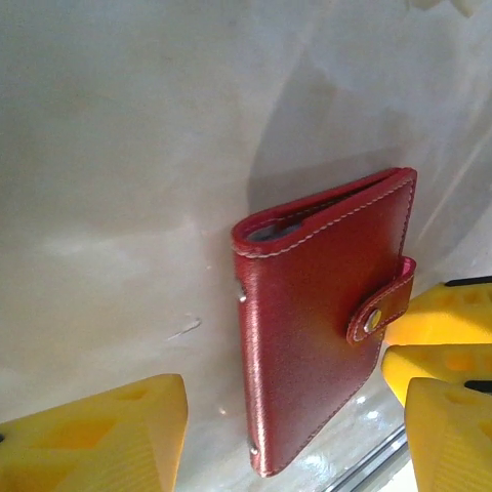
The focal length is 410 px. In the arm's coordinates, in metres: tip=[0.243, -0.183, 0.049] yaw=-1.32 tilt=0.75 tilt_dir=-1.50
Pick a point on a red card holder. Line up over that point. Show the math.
Red card holder: at (325, 276)
Where the gripper would land: (209, 315)
Gap right in the picture ≈ 0.031 m
Gap up in the picture ≈ 0.008 m
Picture right, in the arm's axes = (cos(yaw), sin(yaw)) = (cos(-1.32), sin(-1.32)) = (0.248, -0.969)
Picture up, in the arm's axes = (-sin(yaw), cos(yaw)) = (0.969, 0.248)
Move = gap right × picture right + gap up × picture up = 0.031 × (0.248, -0.969) + 0.008 × (0.969, 0.248) = (0.015, -0.028) m
Target = tip + move = (0.243, -0.183) + (0.015, -0.028) = (0.258, -0.211) m
Length of the move = √(0.015² + (-0.028)²) = 0.032 m
Lined up before moving (within 0.02 m)? 0.032 ≥ 0.02, so no
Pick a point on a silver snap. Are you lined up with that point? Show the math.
Silver snap: at (373, 320)
Where the gripper would land: (209, 315)
Gap right in the picture ≈ 0.057 m
Gap up in the picture ≈ -0.025 m
Picture right, in the arm's axes = (cos(yaw), sin(yaw)) = (cos(-1.32), sin(-1.32)) = (0.248, -0.969)
Picture up, in the arm's axes = (-sin(yaw), cos(yaw)) = (0.969, 0.248)
Move = gap right × picture right + gap up × picture up = 0.057 × (0.248, -0.969) + (-0.025) × (0.969, 0.248) = (-0.010, -0.061) m
Target = tip + move = (0.243, -0.183) + (-0.010, -0.061) = (0.233, -0.244) m
Length of the move = √((-0.010)² + (-0.061)²) = 0.062 m
Lined up (within 0.02 m)? 0.062 ≥ 0.02, so no
